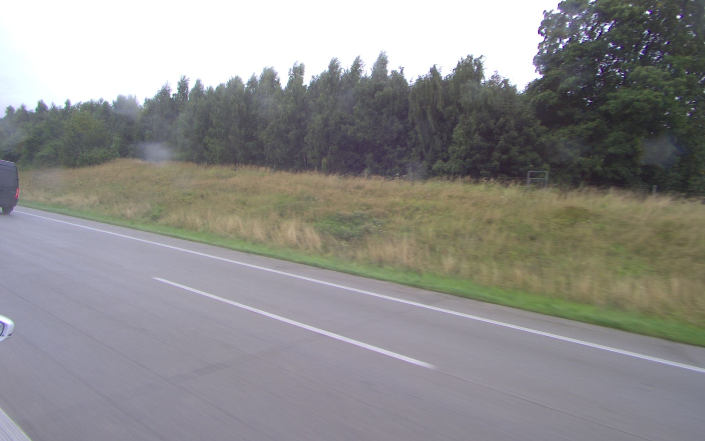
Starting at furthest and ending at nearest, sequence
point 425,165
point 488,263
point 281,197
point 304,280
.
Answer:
point 425,165
point 281,197
point 488,263
point 304,280

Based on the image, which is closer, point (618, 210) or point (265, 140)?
point (618, 210)

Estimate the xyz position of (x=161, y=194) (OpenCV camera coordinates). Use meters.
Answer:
(-16.76, -3.02, 31.56)

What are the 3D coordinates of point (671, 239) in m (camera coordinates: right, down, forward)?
(12.82, 0.33, 14.63)

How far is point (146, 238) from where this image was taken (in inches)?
632

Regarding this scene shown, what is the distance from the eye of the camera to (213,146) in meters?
48.0

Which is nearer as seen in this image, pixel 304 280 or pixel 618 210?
pixel 304 280

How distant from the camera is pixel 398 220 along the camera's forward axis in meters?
19.2

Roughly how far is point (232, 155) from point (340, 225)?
35.3 m

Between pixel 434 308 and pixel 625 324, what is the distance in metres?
4.91

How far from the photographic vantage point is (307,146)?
135 ft

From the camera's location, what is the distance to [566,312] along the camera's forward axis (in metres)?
9.61

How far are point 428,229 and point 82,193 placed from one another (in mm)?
33307

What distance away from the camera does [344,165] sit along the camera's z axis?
132 ft

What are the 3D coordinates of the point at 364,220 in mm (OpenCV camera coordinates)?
(559, -525, 20353)

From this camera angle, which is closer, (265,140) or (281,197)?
(281,197)

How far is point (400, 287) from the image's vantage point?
1093 cm

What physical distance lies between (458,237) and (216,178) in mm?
26950

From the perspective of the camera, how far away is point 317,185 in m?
28.7

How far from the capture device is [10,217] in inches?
700

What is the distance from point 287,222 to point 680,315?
1717cm

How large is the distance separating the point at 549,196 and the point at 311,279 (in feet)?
54.6

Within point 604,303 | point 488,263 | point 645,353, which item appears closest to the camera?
point 645,353
